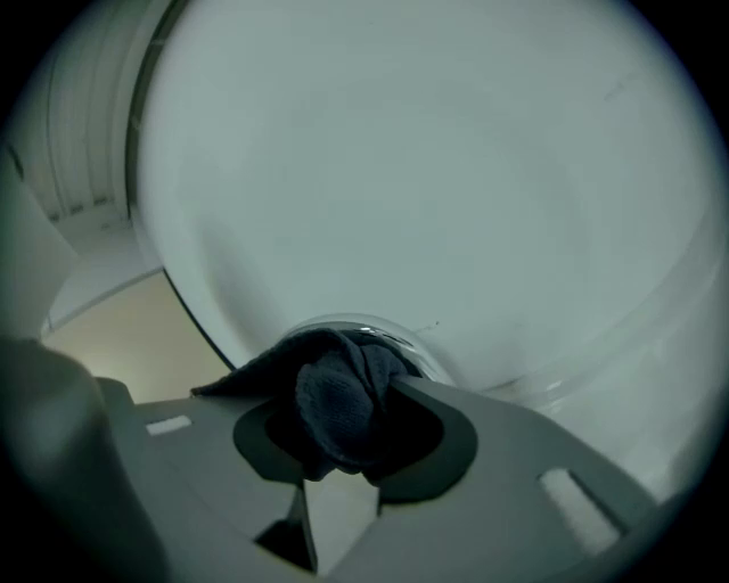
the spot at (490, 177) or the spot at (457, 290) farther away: the spot at (457, 290)
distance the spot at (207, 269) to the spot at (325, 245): 16 inches
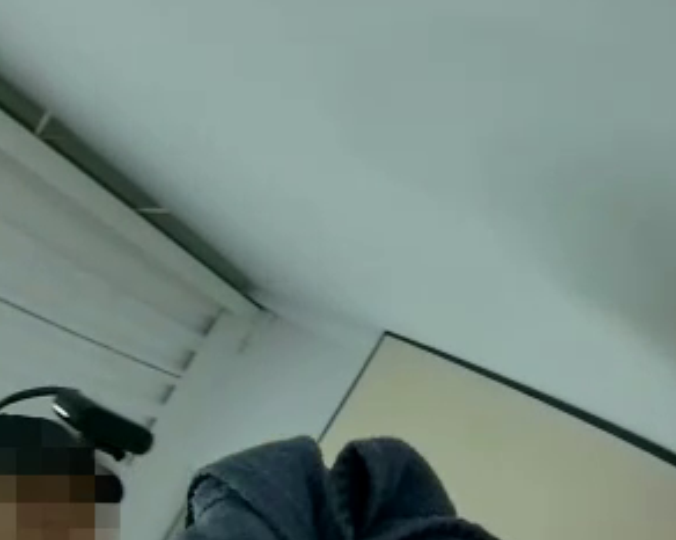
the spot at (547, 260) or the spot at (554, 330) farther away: the spot at (554, 330)
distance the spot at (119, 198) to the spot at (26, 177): 15 inches
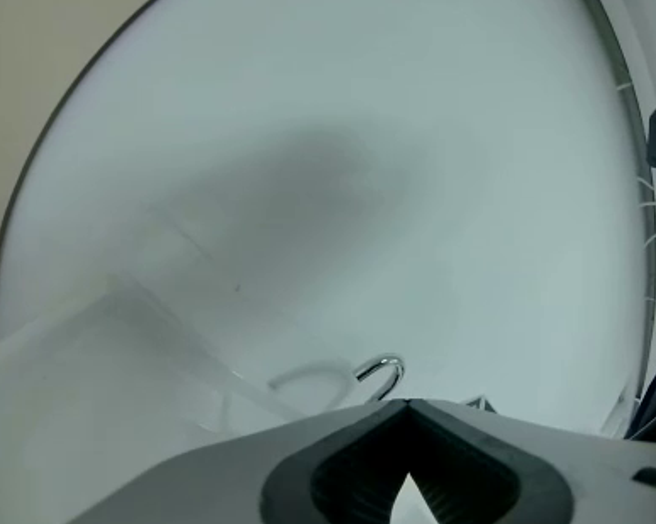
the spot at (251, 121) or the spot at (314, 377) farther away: the spot at (314, 377)
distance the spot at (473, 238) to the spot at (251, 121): 21 inches
